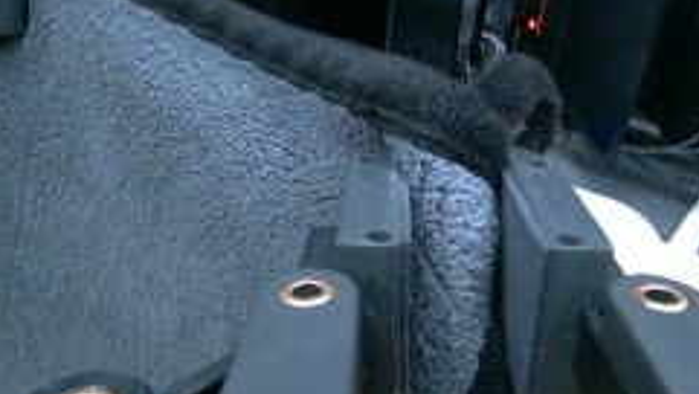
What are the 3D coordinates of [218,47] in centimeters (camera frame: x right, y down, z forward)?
(-2.5, -2.9, 12.2)

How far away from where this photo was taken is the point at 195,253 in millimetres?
120

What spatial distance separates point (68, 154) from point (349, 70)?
0.243 feet

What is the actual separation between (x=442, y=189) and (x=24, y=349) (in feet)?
0.384

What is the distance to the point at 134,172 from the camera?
0.432 feet

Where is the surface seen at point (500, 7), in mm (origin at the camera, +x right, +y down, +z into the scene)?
(453, -568, 1836)

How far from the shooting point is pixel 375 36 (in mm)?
1465

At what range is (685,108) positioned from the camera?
1.820 m

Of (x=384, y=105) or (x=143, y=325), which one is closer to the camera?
(x=384, y=105)

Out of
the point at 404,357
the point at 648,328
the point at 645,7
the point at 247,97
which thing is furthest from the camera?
the point at 645,7

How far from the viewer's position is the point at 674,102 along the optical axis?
1857 millimetres

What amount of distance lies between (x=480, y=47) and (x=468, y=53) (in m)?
0.044

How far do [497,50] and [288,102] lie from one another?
1.877m

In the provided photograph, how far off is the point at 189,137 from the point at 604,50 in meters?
1.682

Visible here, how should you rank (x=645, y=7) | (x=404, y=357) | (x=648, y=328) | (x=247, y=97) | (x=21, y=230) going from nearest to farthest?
(x=648, y=328), (x=404, y=357), (x=247, y=97), (x=21, y=230), (x=645, y=7)

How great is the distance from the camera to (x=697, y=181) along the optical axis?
1.743 metres

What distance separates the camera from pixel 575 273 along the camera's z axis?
0.238 feet

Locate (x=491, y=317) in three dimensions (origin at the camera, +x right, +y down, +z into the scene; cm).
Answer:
(2.0, 1.7, 8.7)

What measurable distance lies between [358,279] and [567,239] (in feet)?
0.084

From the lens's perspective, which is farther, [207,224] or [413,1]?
[413,1]

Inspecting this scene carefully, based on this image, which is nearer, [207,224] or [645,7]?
[207,224]

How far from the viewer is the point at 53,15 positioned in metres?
0.149

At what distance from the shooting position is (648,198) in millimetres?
1664
